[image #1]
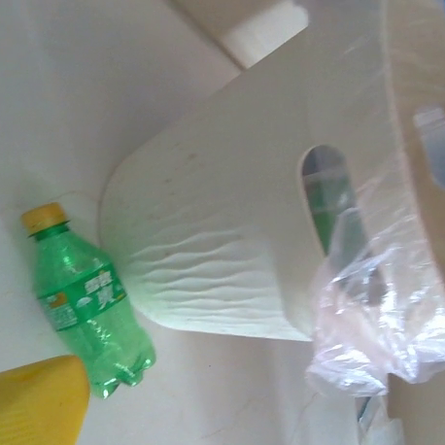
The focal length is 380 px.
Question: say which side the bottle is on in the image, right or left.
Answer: left

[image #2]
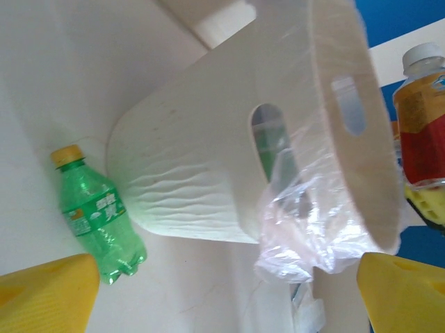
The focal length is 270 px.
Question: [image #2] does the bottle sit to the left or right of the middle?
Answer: left

